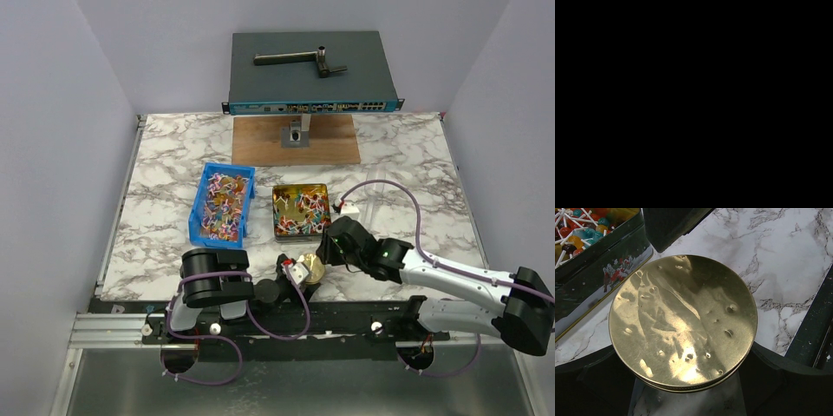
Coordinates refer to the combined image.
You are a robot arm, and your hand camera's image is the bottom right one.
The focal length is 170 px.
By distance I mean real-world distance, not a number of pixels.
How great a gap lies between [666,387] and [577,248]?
8.22 inches

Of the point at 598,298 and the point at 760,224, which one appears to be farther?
the point at 760,224

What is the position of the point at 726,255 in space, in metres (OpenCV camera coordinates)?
(0.039, -0.073, 0.212)

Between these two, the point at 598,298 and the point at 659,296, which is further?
the point at 598,298

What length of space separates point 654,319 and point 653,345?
0.047ft

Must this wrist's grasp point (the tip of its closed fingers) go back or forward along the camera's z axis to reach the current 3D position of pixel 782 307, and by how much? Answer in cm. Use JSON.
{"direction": "forward", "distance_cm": 2.5}

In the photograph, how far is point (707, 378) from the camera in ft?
0.254

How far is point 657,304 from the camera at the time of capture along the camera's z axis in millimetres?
95

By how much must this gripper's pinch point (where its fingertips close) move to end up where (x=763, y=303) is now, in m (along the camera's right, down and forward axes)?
(0.078, -0.030, 0.028)

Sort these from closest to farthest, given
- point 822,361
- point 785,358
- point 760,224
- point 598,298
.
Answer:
point 785,358
point 822,361
point 598,298
point 760,224

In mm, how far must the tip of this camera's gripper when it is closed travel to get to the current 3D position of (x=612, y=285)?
101

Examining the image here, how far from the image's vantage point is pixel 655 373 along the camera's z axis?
3.05 inches

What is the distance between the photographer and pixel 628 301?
0.312 feet

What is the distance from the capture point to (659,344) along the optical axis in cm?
8.4

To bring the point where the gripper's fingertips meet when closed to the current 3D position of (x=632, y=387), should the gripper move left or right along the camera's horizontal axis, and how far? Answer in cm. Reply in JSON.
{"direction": "left", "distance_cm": 3.9}

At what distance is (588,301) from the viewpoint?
16.4cm

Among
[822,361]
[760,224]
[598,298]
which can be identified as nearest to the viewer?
[822,361]

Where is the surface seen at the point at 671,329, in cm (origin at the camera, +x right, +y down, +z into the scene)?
(-1.2, 0.8, 8.8)

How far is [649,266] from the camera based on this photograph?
0.108 meters

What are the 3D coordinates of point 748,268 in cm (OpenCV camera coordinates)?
(6.3, -5.4, 20.1)

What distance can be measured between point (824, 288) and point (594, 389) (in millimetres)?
230

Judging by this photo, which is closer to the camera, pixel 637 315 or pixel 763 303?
pixel 637 315

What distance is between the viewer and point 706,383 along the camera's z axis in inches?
3.03

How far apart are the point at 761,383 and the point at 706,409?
0.063m

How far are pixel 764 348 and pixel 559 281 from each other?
0.519 feet

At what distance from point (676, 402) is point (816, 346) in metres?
0.135

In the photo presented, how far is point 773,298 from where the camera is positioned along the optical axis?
0.180 metres
